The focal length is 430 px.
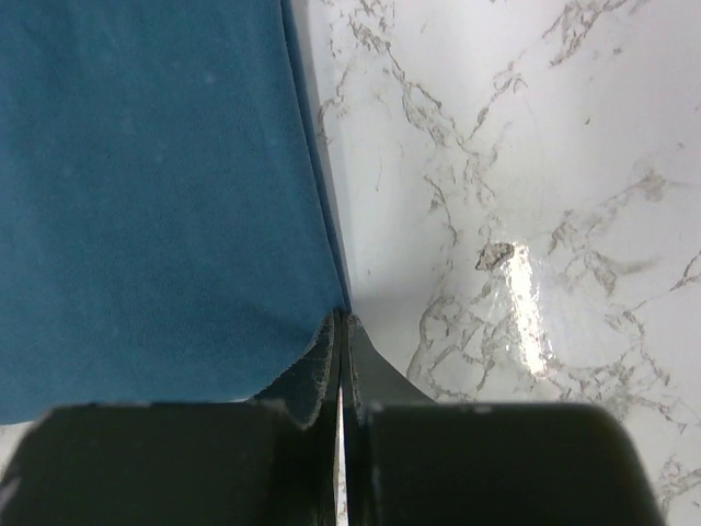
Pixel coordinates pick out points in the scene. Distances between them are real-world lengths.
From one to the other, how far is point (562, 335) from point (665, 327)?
0.030m

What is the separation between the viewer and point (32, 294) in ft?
0.557

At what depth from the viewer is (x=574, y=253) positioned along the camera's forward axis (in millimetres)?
135

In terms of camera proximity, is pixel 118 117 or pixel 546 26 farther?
pixel 118 117

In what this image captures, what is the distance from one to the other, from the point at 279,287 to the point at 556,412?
0.413ft

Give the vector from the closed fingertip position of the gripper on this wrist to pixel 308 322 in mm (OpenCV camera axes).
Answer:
(-12, 0, 4)

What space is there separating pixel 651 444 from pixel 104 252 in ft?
0.660

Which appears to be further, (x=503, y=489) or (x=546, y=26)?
(x=546, y=26)

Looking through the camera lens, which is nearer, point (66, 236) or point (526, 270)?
point (526, 270)

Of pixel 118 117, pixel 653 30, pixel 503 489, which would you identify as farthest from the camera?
pixel 118 117

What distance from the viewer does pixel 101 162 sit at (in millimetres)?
157

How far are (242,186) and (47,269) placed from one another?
3.46 inches

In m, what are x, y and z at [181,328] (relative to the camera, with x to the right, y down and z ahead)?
(-0.062, 0.024, 0.159)

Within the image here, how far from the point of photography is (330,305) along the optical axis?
0.151m

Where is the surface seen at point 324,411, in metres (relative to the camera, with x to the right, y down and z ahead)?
(-0.004, 0.024, 0.071)

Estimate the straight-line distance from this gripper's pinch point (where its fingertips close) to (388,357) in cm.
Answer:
2.1

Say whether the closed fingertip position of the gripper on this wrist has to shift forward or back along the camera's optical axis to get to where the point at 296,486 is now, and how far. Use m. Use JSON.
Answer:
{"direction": "back", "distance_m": 0.103}

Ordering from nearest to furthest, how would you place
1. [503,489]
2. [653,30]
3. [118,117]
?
[503,489] → [653,30] → [118,117]

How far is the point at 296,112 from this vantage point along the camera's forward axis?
0.144 m

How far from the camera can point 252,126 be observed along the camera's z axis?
0.147 m

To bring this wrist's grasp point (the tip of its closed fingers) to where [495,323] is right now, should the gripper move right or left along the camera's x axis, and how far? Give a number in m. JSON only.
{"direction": "right", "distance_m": 0.051}

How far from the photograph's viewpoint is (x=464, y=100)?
0.137 meters

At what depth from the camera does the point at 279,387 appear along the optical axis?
8.4 centimetres

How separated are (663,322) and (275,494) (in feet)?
0.464

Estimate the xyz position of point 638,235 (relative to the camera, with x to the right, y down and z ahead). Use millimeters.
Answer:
(89, -9, 130)

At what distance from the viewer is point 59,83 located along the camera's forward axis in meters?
0.156

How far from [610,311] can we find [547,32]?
89 millimetres
